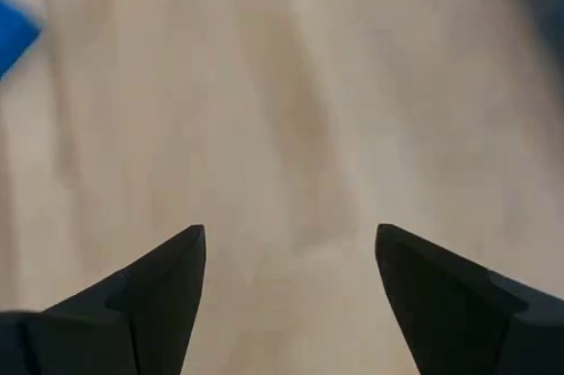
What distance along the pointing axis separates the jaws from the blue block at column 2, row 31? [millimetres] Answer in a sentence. The forward distance from the fingertips along the tool axis to the blue block at column 2, row 31 is 183 mm.
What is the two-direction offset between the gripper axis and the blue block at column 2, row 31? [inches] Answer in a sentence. The sideways and vertical offset from the gripper's axis to the blue block at column 2, row 31 is 7.6 in to the left and 2.5 in up.
